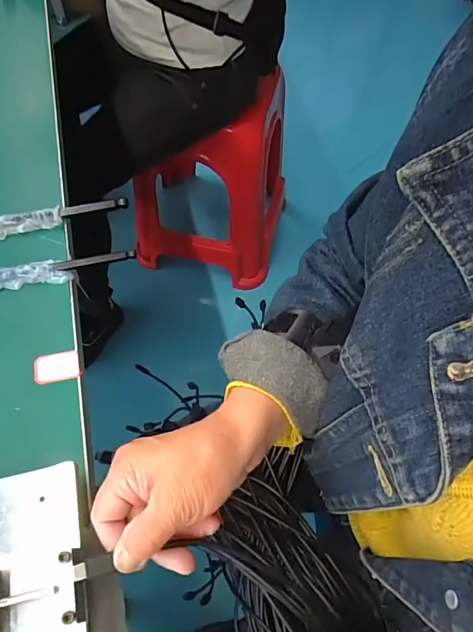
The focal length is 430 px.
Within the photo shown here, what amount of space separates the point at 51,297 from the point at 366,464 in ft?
0.961

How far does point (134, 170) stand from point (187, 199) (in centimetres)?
54.4

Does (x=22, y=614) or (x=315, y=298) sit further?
(x=315, y=298)

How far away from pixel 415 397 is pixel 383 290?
5.5 centimetres

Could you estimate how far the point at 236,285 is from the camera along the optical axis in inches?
50.36

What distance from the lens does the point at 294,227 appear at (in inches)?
62.42

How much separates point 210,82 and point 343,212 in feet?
1.850

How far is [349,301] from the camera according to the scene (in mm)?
329

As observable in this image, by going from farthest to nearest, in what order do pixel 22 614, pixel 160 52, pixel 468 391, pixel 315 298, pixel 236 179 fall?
pixel 236 179, pixel 160 52, pixel 315 298, pixel 22 614, pixel 468 391

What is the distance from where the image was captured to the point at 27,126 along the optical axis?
692 millimetres

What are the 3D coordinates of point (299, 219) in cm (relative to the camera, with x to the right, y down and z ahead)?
(22.6, -34.4, 159.3)

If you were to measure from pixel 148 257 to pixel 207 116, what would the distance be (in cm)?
57.1

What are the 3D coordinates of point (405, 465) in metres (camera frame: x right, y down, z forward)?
(0.085, 0.075, 0.216)

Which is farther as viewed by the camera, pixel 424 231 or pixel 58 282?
pixel 58 282

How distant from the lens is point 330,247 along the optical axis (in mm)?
344

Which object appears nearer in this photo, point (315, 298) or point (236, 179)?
point (315, 298)

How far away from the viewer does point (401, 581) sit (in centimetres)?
24.9

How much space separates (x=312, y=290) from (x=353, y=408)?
0.354 ft

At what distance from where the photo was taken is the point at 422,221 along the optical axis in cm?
20.6

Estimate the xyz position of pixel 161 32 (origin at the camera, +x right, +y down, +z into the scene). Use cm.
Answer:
(-12.5, -46.4, 73.3)

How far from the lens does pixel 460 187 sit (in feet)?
0.628

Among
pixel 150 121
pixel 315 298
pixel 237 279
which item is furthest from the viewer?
pixel 237 279

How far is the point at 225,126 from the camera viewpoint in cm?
89.7
